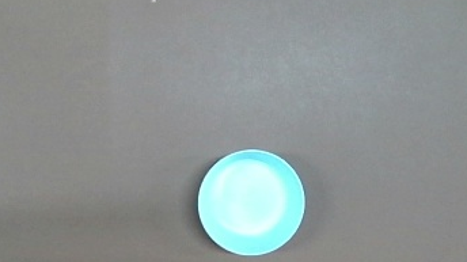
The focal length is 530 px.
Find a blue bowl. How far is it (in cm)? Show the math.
Location: (253, 202)
Edges: (197, 202), (304, 202)
Size in the image = 304 - 197 = 107 px
Real size ~ 12.4 cm
Distance = focal length * real size / size in the image = 530 * 12.4 / 107 = 61.4 cm
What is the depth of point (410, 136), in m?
0.621
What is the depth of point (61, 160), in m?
0.620
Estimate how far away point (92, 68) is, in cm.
60.5
